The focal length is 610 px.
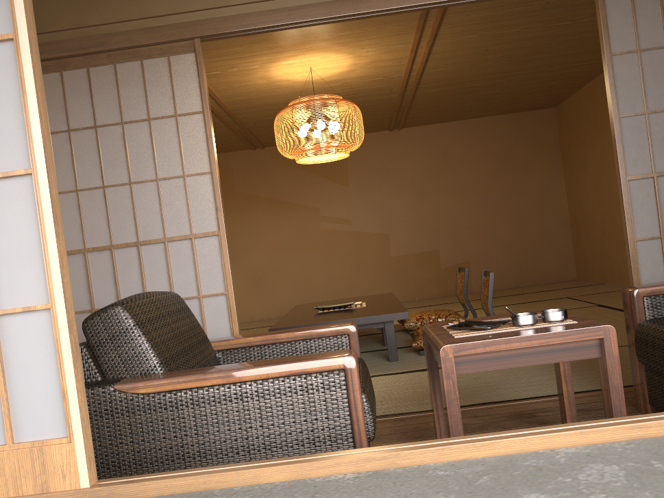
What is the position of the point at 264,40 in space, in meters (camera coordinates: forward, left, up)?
(4.64, 0.51, 1.58)

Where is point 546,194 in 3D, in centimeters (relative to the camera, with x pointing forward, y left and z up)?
(873, -309, 79)

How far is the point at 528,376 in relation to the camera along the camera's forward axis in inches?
133

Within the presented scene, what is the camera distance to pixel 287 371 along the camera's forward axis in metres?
1.75

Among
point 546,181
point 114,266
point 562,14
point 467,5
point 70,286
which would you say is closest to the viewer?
point 70,286

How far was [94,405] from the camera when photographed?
1777 mm

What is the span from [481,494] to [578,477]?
18 centimetres

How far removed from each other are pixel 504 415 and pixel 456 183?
6.38 metres

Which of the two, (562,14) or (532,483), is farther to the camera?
(562,14)

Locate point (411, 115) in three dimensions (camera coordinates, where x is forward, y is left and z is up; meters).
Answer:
(8.01, -1.05, 1.75)

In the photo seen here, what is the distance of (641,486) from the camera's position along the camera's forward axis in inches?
39.3

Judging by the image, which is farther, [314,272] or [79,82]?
[314,272]

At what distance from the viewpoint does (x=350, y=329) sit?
2.49m

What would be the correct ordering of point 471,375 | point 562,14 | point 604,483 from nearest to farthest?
point 604,483 → point 471,375 → point 562,14

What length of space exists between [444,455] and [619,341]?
10.7 feet

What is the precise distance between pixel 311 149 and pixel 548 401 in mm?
3045

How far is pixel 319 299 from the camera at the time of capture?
8.87 metres

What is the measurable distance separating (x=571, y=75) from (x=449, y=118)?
1.93m

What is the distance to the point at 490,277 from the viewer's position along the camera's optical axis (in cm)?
437

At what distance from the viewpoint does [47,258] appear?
1274 millimetres

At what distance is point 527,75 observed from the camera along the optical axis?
22.0 feet

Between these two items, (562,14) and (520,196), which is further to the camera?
(520,196)

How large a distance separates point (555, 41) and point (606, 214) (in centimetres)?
267
